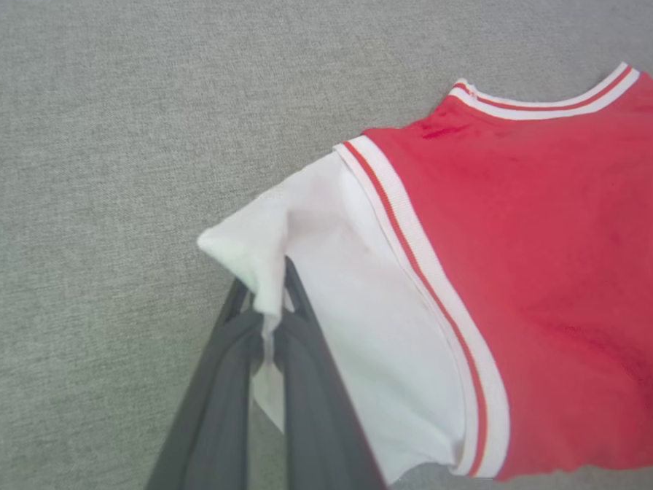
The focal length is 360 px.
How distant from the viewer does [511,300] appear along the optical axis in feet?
0.56

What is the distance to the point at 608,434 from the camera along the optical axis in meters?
0.16

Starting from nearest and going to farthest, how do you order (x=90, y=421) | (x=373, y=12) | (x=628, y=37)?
(x=90, y=421) → (x=373, y=12) → (x=628, y=37)

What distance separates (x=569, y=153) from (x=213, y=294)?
0.21 meters

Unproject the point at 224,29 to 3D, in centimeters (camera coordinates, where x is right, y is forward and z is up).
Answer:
(-5.9, 20.1, 12.7)

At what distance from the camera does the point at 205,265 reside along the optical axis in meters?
0.15

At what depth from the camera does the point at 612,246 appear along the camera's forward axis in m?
0.19

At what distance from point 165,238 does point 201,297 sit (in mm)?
31

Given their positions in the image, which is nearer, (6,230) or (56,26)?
(6,230)

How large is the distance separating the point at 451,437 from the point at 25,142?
0.732 feet

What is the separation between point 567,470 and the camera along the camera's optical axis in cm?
15.7

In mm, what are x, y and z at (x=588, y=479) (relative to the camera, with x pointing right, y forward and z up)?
(121, 175, -109)

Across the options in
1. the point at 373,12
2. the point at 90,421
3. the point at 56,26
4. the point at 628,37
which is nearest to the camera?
the point at 90,421

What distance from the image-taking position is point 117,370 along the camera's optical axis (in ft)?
0.43

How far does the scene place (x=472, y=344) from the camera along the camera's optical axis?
0.500 ft

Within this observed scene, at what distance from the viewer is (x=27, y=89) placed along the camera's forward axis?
0.16 metres

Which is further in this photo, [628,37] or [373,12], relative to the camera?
[628,37]

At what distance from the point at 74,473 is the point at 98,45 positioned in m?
0.21

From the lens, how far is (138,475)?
123 mm

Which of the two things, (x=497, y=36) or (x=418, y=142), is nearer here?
(x=418, y=142)

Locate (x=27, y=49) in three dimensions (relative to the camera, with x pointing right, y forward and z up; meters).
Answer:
(-0.160, 0.167, 0.105)

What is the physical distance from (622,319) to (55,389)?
247 mm

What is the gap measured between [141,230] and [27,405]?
79mm
